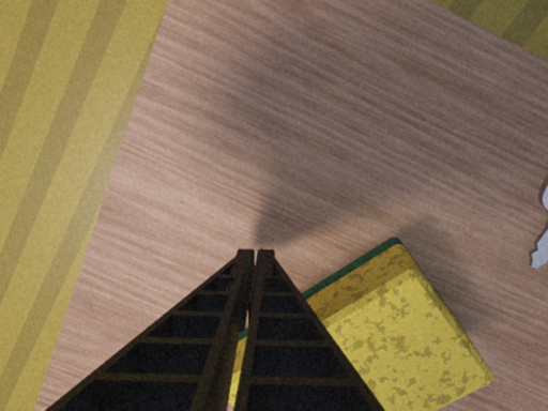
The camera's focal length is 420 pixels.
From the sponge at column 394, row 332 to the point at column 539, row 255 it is 2.7 in.
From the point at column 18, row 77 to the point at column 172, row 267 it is 3.6 in.
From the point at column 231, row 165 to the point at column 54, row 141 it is 2.7 in.
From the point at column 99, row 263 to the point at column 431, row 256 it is 5.4 in.
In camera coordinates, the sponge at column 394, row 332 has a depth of 5.7 in.
